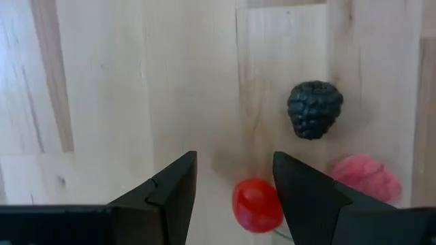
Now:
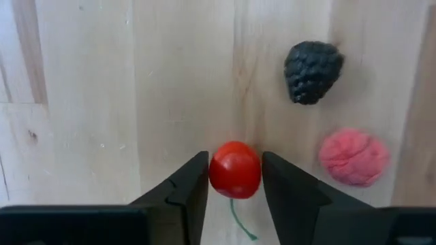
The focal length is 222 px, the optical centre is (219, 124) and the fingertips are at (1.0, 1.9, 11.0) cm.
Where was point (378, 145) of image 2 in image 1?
[388, 172]
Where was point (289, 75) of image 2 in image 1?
[293, 115]
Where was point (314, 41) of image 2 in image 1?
[313, 81]
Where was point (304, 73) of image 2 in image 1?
[306, 114]
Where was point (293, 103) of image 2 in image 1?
[299, 138]
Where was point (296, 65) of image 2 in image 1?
[298, 106]
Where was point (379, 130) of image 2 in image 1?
[387, 157]
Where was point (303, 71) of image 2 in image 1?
[305, 111]
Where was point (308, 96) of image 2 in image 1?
[312, 133]
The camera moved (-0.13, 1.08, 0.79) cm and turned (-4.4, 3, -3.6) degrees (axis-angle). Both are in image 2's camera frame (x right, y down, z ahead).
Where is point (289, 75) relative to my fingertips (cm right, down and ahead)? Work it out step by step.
In image 1: (293, 115)
Lens distortion: small
Corrected for the turn = (293, 115) rotated by (4.4, -3, 3.6) degrees = (282, 102)
Parallax in y = 102 − 75 = 27 px
Pixels from centre = 102 − 124 = -22 px
Depth = (focal length × move down − pixels from centre × move ahead) ÷ parallax = (222 × 1.08 − (-22) × 0.79) ÷ 27 = (239.76 − (-17.38)) ÷ 27 = 257.14 ÷ 27 = 9.5 cm
Right of the camera = (x − centre x) × depth ÷ focal length = (289 − 219) × 9.5 ÷ 222 = 3.0 cm
Down from the camera = (y − centre y) × depth ÷ focal length = (75 − 124) × 9.5 ÷ 222 = -2.1 cm
From the fingertips = (right, down, depth) − fingertips = (3.0, -2.1, 9.5) − (1.0, 1.9, 11.0) = (2.0, -4.0, -1.5) cm
If I closed now, would that point be between the fingertips? no
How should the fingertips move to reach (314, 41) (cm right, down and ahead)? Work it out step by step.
In image 1: (313, 81)
Lens distortion: small
Corrected for the turn = (313, 81) rotated by (4.4, -3, 3.6) degrees = (304, 70)
Parallax in y = 70 − 41 = 29 px
Pixels from centre = 70 − 124 = -54 px
Depth = (focal length × move down − pixels from centre × move ahead) ÷ parallax = (222 × 1.08 − (-54) × 0.79) ÷ 29 = (239.76 − (-42.66)) ÷ 29 = 282.42 ÷ 29 = 9.7 cm
Right of the camera = (x − centre x) × depth ÷ focal length = (314 − 219) × 9.7 ÷ 222 = 4.2 cm
Down from the camera = (y − centre y) × depth ÷ focal length = (41 − 124) × 9.7 ÷ 222 = -3.6 cm
From the fingertips = (right, down, depth) − fingertips = (4.2, -3.6, 9.7) − (1.0, 1.9, 11.0) = (3.2, -5.5, -1.3) cm
If I closed now, would that point be between the fingertips? no
